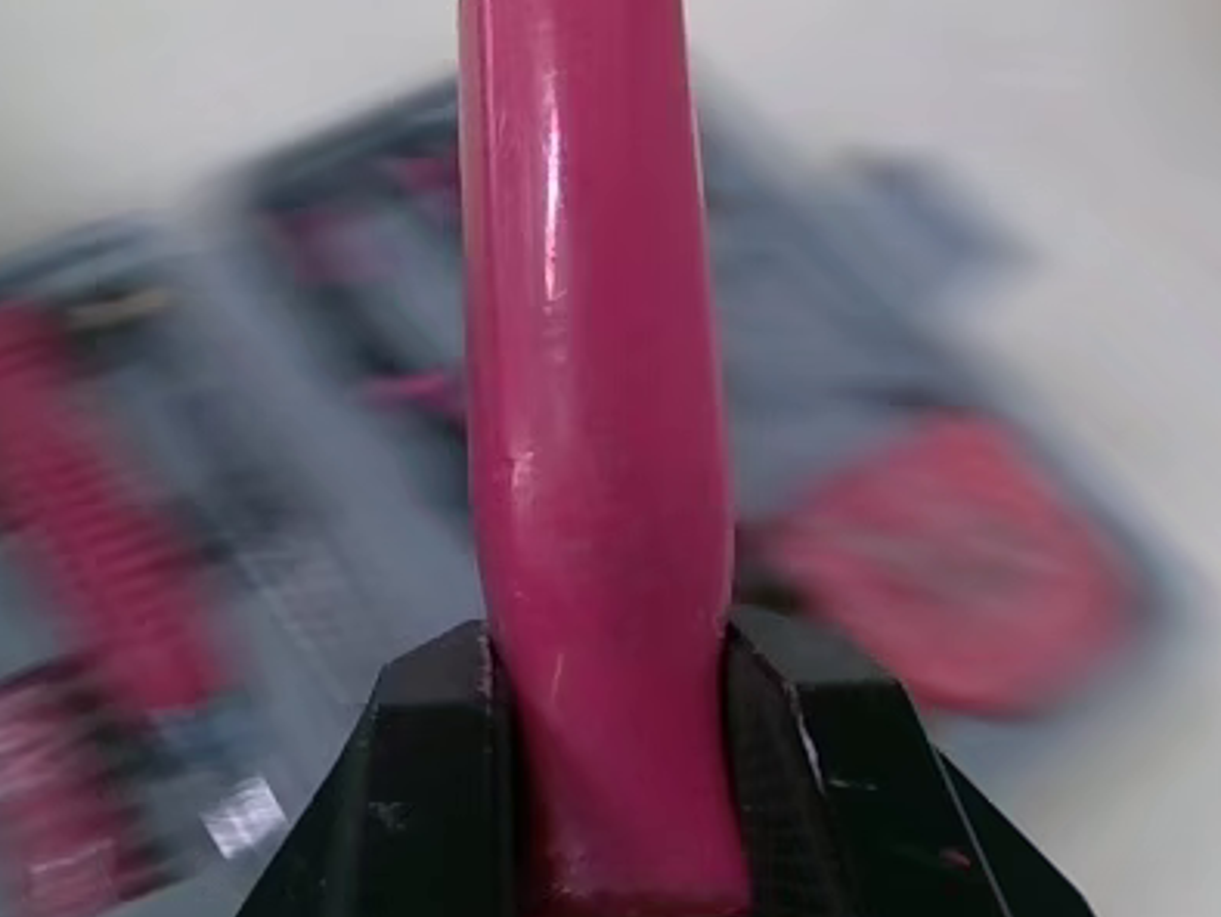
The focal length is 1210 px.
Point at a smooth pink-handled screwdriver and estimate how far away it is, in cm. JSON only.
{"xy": [599, 432], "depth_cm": 9.2}
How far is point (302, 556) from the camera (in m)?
0.229
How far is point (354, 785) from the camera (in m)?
0.072
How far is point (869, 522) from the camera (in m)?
0.230
